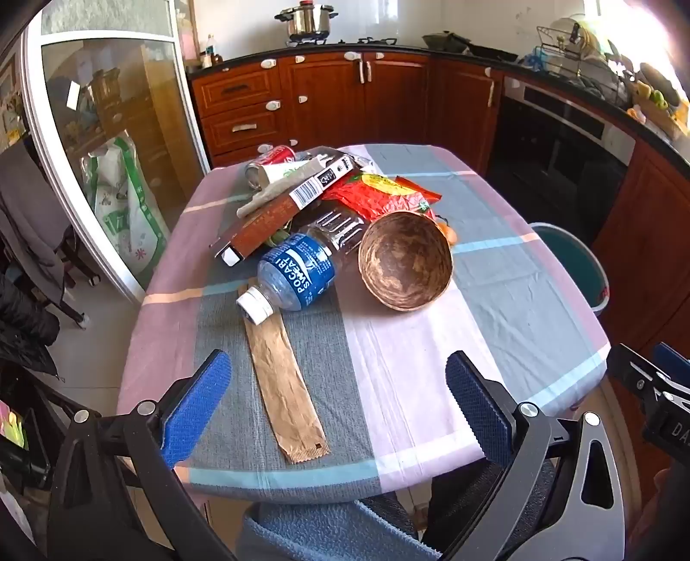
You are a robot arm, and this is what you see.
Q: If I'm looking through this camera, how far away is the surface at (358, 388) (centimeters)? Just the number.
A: 20.9
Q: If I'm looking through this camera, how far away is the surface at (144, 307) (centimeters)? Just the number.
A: 27.6
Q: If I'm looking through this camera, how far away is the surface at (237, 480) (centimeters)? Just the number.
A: 15.5
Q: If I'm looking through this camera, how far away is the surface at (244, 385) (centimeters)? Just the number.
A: 21.3
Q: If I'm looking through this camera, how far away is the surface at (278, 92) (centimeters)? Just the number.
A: 100.3
